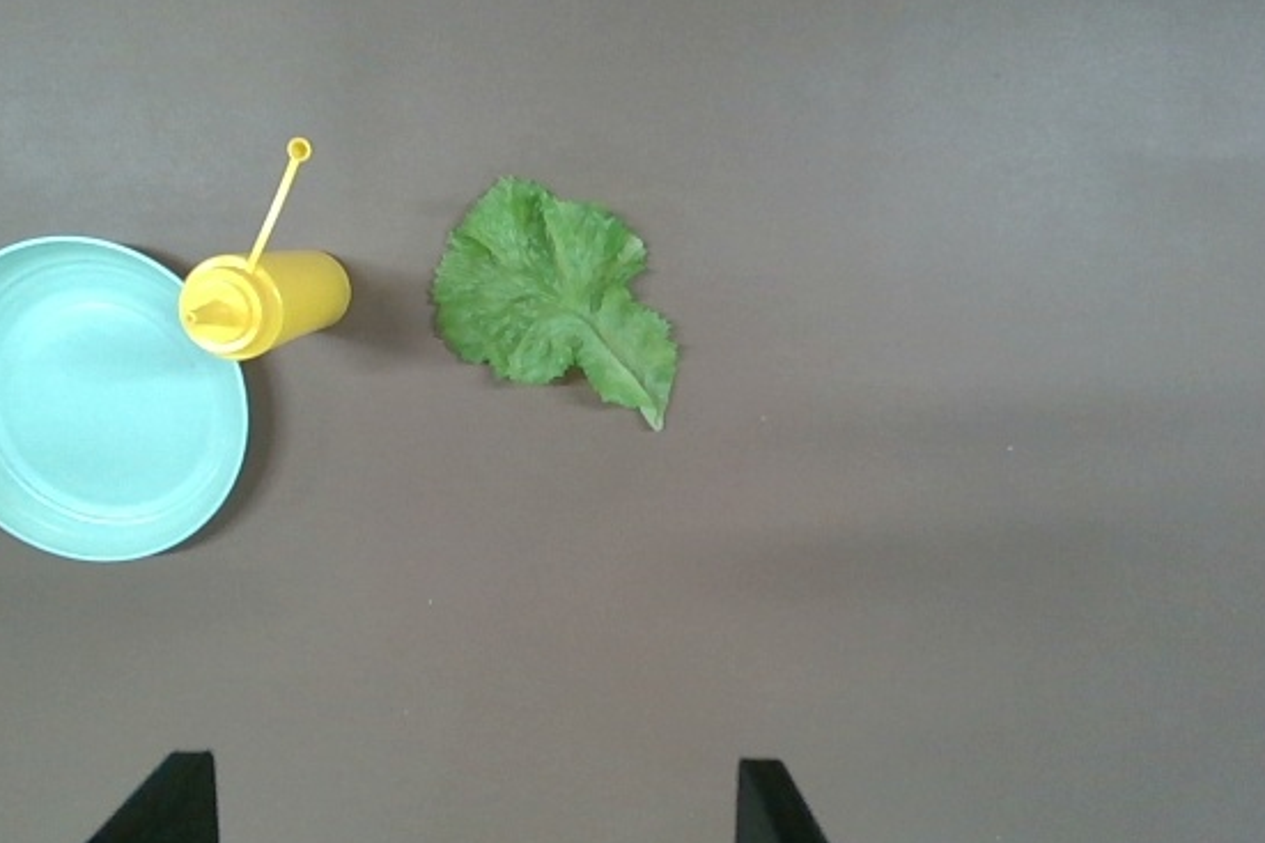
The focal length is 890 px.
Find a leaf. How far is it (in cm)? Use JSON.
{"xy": [533, 302], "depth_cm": 53.0}
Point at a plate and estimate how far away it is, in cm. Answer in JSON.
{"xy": [86, 426], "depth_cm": 55.5}
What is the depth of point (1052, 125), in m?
0.508
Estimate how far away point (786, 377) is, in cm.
54.5
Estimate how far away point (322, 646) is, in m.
0.593
